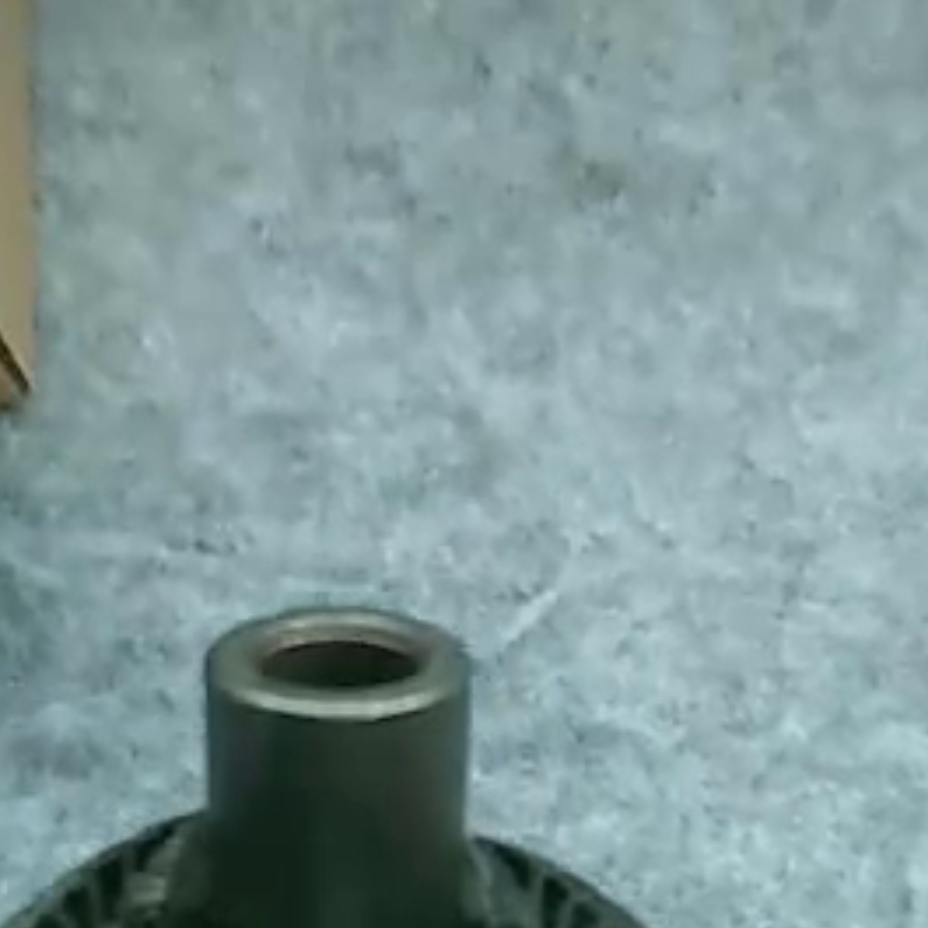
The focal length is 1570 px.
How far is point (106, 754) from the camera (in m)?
0.199
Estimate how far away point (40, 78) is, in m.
0.232
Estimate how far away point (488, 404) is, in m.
0.211
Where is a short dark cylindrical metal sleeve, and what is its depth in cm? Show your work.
Location: (330, 835)
Opposite edges: (206, 885), (479, 871)
Size in pixels = √((479 - 206)² + (885 - 871)²) = 273 px
True size ≈ 1.9 cm
Distance = focal length · true size / size in pixels = 1570 · 1.9 / 273 = 10.9 cm
